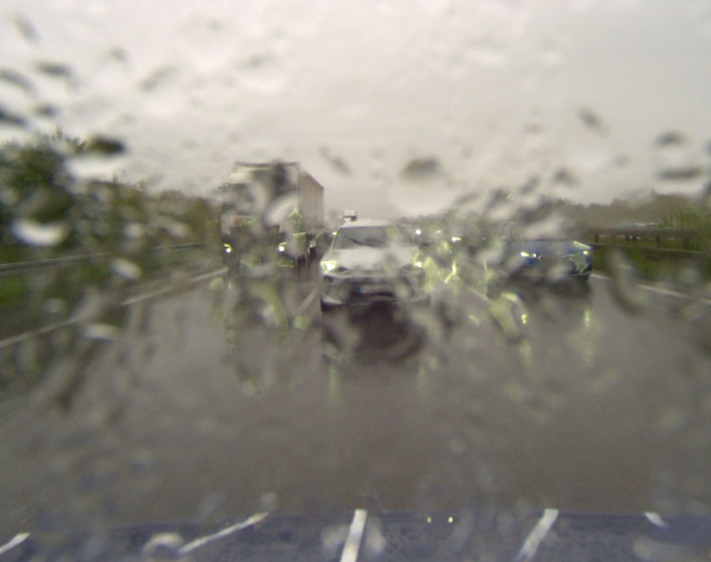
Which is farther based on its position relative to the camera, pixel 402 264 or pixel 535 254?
pixel 535 254

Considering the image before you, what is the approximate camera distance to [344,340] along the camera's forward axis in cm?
817

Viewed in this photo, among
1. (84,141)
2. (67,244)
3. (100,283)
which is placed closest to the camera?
(100,283)

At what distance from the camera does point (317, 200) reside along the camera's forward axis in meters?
29.4

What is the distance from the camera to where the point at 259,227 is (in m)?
19.4

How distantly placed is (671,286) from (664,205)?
211ft

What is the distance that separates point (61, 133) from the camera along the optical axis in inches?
1023

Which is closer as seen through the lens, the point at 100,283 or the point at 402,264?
the point at 402,264

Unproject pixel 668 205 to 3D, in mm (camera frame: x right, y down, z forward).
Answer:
(37320, -9092, 66344)

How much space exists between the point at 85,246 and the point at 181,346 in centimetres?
1997

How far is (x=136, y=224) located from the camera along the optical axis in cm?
3287

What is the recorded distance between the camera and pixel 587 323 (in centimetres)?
884

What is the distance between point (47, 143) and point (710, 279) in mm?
26051

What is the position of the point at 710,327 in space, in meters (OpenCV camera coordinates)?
(7.46, 0.94, 11.91)

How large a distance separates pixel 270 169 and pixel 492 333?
1569cm

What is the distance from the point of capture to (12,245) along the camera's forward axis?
67.7ft

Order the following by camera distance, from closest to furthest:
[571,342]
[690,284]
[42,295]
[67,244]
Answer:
[571,342]
[690,284]
[42,295]
[67,244]

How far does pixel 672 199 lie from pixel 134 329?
242 feet

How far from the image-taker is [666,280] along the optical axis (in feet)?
42.7

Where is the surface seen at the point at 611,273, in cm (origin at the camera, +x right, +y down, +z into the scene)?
(708, -23, 1560)

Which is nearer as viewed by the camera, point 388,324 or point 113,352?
point 113,352

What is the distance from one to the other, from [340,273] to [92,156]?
2318 cm

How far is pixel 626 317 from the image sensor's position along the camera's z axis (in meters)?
9.24
